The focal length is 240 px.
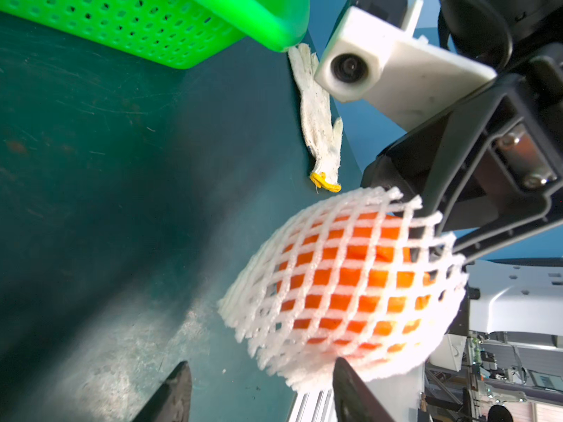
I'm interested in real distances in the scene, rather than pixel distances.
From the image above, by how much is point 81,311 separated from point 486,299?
0.355m

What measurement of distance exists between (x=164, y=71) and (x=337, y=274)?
0.185m

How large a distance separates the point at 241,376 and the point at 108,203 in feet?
0.522

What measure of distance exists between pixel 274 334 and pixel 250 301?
0.018 metres

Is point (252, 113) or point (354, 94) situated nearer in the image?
point (354, 94)

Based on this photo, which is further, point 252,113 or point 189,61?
point 252,113

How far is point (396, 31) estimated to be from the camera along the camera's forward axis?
4.89 inches

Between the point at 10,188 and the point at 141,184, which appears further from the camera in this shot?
the point at 141,184

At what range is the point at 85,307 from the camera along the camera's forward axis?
0.377ft

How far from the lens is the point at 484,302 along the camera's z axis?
262 millimetres

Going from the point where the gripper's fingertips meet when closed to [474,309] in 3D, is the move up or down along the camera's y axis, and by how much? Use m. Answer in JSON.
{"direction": "down", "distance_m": 0.044}

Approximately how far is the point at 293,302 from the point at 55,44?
18.0 centimetres

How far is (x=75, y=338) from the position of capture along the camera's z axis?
0.360 feet

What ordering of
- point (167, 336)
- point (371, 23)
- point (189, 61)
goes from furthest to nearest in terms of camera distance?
point (189, 61)
point (167, 336)
point (371, 23)

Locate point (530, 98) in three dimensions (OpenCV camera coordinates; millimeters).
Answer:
(110, -46, 117)

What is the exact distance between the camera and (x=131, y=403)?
0.123 metres

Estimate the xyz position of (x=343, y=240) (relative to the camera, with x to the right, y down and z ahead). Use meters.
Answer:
(0.025, 0.012, 0.100)

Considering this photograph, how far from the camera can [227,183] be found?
8.31 inches

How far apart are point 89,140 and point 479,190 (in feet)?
0.687

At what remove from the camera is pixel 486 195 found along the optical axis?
121 mm

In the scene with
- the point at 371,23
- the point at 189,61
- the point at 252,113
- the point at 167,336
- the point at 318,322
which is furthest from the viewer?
the point at 252,113

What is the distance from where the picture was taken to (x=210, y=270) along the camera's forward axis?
181 millimetres

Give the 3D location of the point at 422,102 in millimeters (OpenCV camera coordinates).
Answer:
(80, -58, 146)

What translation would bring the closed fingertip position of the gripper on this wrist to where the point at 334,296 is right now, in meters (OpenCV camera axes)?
(0.028, -0.024, 0.003)

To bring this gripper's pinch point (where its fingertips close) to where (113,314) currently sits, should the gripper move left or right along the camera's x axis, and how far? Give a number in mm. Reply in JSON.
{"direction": "left", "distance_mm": 89}

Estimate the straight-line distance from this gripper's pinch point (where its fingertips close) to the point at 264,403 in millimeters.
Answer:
154

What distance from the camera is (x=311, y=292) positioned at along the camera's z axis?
0.097 meters
